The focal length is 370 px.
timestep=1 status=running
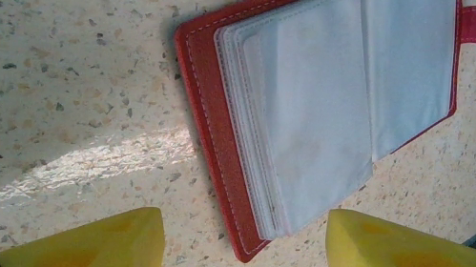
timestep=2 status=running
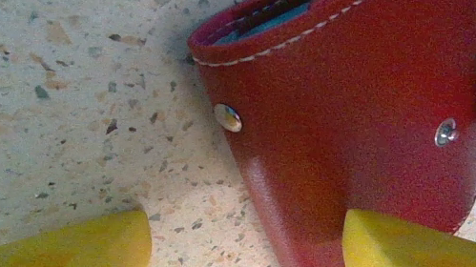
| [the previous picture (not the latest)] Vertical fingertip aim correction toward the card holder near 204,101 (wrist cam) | Up. |
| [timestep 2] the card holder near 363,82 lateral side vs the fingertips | Right. |
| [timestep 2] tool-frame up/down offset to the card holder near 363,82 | Up 4 centimeters. |
